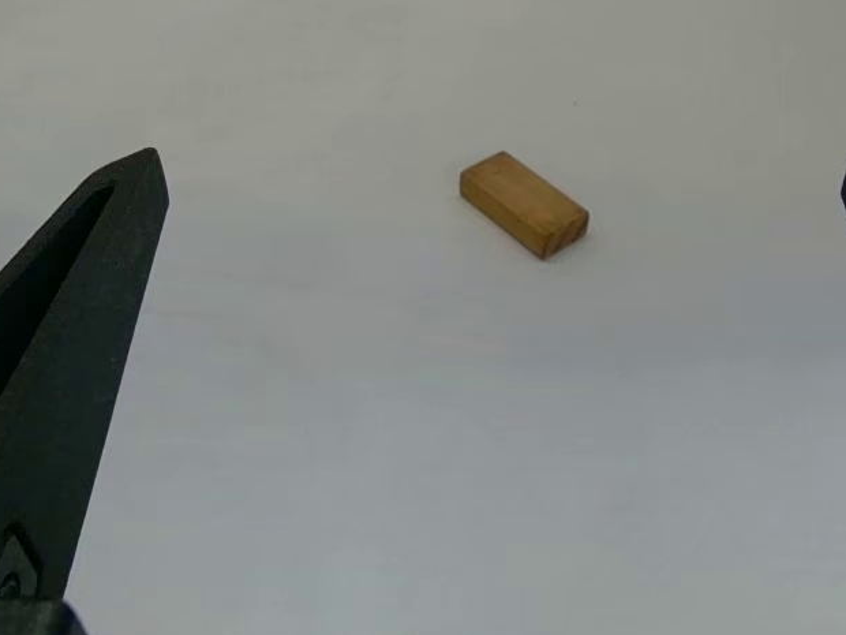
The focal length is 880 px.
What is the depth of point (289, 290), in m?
0.416
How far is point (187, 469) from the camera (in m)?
0.345
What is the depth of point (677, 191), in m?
0.471
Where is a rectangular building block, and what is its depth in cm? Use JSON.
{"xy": [526, 202], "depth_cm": 43.4}
